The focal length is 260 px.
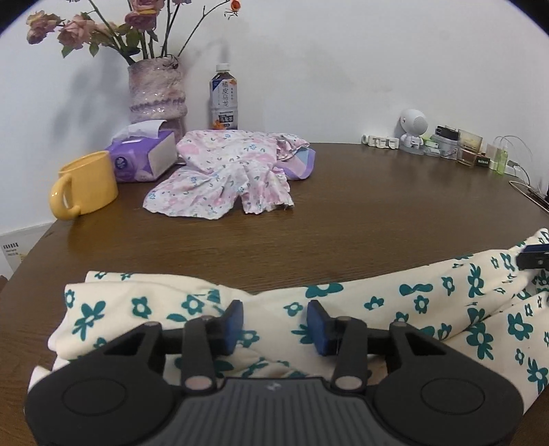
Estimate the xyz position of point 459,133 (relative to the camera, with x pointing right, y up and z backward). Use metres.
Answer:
(0.589, 0.365, -0.589)

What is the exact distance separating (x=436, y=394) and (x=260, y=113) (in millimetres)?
669

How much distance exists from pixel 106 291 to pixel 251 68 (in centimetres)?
61.3

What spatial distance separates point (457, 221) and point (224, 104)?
0.515 m

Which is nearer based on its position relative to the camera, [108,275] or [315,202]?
[108,275]

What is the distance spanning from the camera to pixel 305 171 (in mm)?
403

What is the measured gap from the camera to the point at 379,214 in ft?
0.994

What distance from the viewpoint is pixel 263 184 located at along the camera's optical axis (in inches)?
12.22

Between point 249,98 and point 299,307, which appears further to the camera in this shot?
point 249,98

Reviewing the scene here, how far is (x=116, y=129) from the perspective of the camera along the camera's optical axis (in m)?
0.536

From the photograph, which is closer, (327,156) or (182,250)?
(182,250)

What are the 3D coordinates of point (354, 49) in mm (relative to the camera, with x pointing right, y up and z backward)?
(218, 537, -506)

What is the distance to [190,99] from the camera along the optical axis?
537 mm

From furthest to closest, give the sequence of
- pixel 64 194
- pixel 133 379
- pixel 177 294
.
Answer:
1. pixel 64 194
2. pixel 177 294
3. pixel 133 379

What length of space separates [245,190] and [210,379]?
25.4 cm

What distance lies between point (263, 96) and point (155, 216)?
0.454 m

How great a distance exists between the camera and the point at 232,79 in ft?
1.569

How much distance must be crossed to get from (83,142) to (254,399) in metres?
0.795

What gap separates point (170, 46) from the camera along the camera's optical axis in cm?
44.1

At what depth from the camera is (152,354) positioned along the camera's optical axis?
0.234ft

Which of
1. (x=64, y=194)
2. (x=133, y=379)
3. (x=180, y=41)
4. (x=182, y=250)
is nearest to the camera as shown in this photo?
(x=133, y=379)

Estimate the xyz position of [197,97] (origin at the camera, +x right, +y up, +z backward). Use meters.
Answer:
(-0.192, 0.378, -0.538)

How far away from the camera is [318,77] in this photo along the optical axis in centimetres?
55.1
